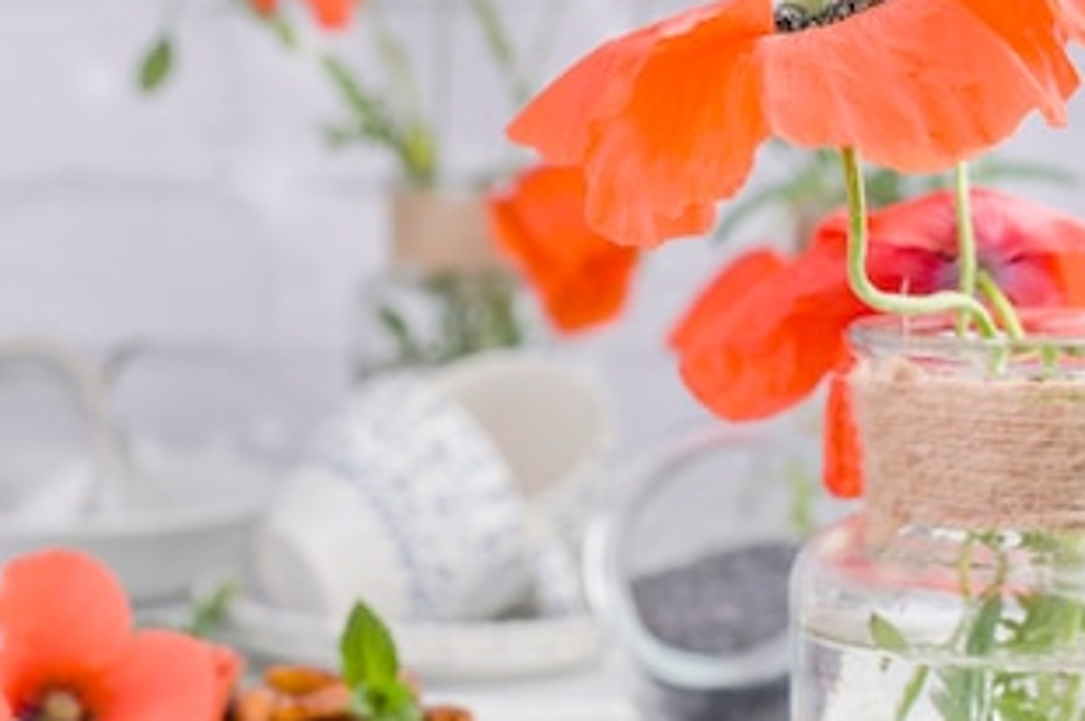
The distance of the red poppy flower near column 824, row 82 from the white saucer near column 425, row 642 is about 0.5 m.
The length of the white saucer near column 425, row 642 is about 0.1 m.
Along the camera's viewing axis, the red poppy flower near column 824, row 82 is 0.8 m out.
Comparing how far the twine wrapped around jar near column 1030, row 435 and the white ceramic cup near column 439, row 495 are from the camera, the nearer is the twine wrapped around jar.
